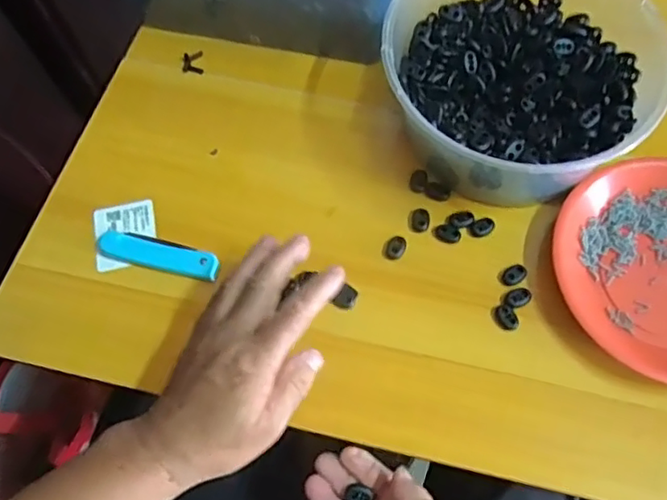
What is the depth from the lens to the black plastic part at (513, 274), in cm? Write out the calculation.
Opposite edges: (499, 275), (527, 275)
Actual size parallel to the image plane: about 2.2 cm
Size in the image = 527 - 499 = 28 px
Focal length: about 590 px
Distance = focal length * actual size / size in the image = 590 * 2.2 / 28 = 46.4 cm
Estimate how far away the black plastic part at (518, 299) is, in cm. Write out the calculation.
Opposite edges: (502, 302), (531, 293)
Actual size parallel to the image plane: about 2.4 cm
Size in the image = sqrt((531 - 502)^2 + (302 - 293)^2) = 30 px
Distance = focal length * actual size / size in the image = 590 * 2.4 / 30 = 47.2 cm
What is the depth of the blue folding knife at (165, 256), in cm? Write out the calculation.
Opposite edges: (96, 240), (219, 269)
Actual size parallel to the image plane: about 10.1 cm
Size in the image = sqrt((219 - 96)^2 + (269 - 240)^2) = 126 px
Distance = focal length * actual size / size in the image = 590 * 10.1 / 126 = 47.3 cm
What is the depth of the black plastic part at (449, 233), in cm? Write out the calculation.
Opposite edges: (433, 233), (461, 233)
Actual size parallel to the image plane: about 2.3 cm
Size in the image = 461 - 433 = 28 px
Distance = focal length * actual size / size in the image = 590 * 2.3 / 28 = 48.5 cm
